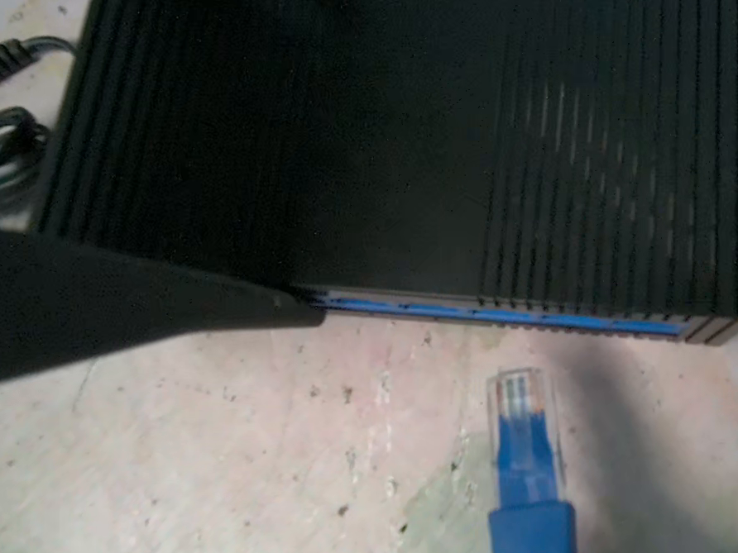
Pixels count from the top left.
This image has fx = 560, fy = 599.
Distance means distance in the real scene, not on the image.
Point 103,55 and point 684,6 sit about 4.8 inches from each other.
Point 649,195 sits 3.8 inches from the camera.
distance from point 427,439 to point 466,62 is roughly 3.0 inches
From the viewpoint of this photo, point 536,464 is 3.4 inches away.
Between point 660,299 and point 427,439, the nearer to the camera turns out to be point 660,299.
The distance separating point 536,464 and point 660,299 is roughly 1.4 inches.
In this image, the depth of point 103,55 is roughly 5.5 inches.
